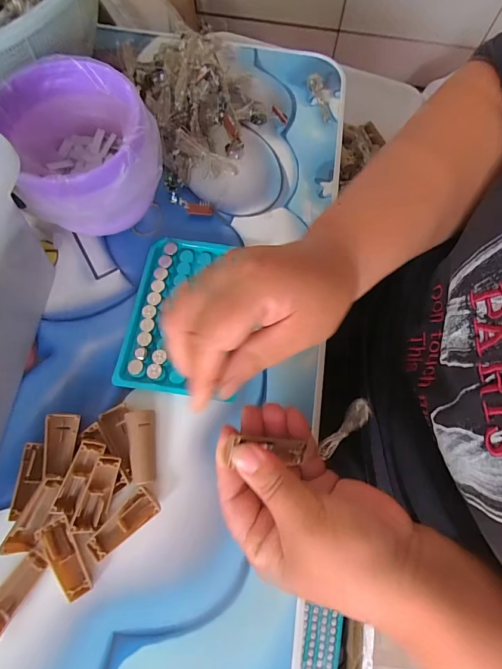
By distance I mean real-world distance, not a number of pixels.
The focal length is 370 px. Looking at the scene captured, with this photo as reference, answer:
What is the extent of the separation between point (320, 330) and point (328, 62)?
35.4 centimetres

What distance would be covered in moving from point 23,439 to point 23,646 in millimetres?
126

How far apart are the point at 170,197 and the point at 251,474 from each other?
25.3 cm

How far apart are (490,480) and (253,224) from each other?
26.2cm

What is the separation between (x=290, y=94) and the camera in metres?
0.390

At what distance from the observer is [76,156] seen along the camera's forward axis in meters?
0.332

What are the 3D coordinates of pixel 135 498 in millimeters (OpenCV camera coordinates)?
(-79, 112, 256)

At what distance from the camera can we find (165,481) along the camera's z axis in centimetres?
26.3

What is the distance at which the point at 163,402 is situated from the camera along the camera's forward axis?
11.02 inches

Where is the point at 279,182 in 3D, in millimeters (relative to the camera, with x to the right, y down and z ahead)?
(27, -145, 350)

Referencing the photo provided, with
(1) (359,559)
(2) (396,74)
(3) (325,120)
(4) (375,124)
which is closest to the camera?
(1) (359,559)

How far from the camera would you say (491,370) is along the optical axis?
18.7 cm

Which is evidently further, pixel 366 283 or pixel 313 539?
pixel 366 283

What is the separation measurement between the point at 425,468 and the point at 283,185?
278 mm

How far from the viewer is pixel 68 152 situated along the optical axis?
13.08 inches

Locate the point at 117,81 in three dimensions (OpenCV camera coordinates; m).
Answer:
(-0.098, -0.185, 0.273)

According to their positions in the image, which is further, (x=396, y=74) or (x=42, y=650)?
(x=396, y=74)

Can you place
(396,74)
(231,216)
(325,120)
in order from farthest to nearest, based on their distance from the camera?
(396,74) > (325,120) > (231,216)

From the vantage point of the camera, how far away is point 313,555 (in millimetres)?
182

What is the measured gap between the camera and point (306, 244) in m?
0.220

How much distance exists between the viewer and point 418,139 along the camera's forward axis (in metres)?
0.249

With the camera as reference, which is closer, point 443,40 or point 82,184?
point 82,184

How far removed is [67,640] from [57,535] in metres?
0.061
